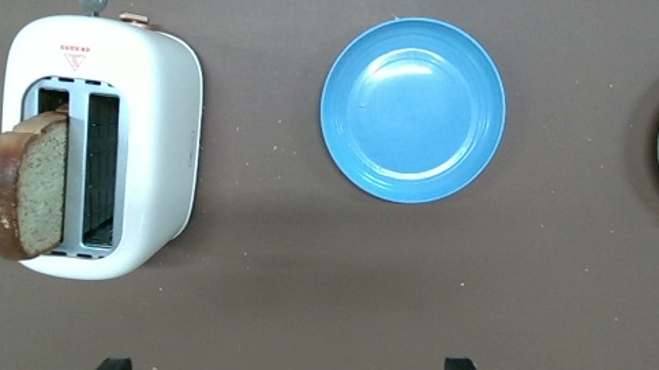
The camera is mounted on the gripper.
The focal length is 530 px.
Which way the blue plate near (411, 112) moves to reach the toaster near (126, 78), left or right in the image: left.
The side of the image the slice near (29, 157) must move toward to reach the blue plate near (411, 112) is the right.
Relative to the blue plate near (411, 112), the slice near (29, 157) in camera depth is closer.
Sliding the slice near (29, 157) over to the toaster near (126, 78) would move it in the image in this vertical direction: up.
